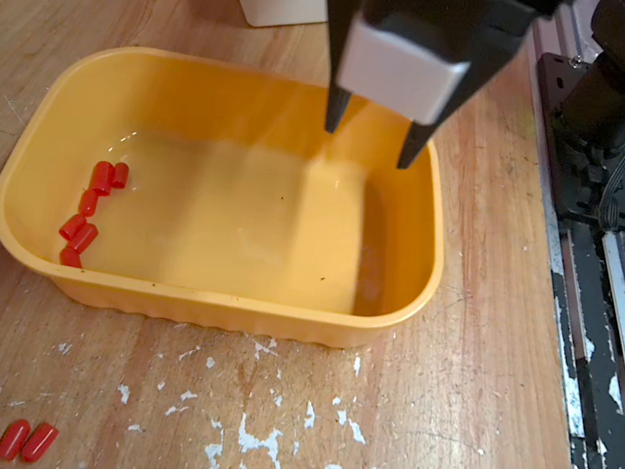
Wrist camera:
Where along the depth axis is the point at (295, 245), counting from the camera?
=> about 32.0cm
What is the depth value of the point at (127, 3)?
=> about 43.0cm
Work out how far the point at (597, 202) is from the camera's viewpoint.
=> about 38.1cm
